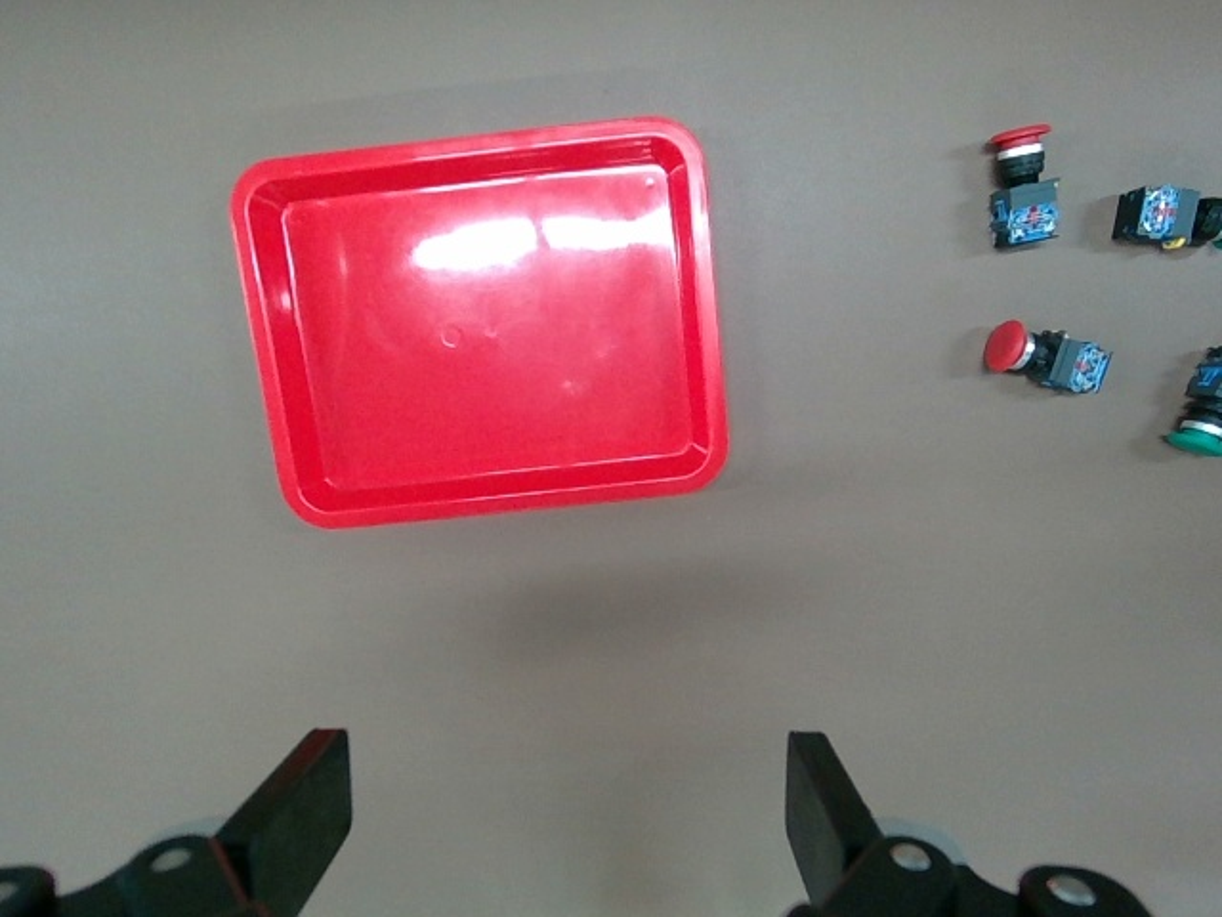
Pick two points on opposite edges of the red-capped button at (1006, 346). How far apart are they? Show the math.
True span ~ 3.8 cm
Edge pixels: (1003, 371), (1010, 319)
Apparent span = sqrt((1010 - 1003)**2 + (371 - 319)**2) = 52 px
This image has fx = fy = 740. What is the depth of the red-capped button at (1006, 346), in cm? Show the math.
Depth = focal length * true span / apparent span = 740 * 3.8 / 52 = 54.1 cm
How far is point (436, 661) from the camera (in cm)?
59.6
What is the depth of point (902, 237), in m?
0.543
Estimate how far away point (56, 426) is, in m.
0.561
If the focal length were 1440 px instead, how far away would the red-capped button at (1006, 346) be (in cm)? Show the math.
Depth = focal length * true span / apparent span = 1440 * 3.8 / 52 = 105.2 cm
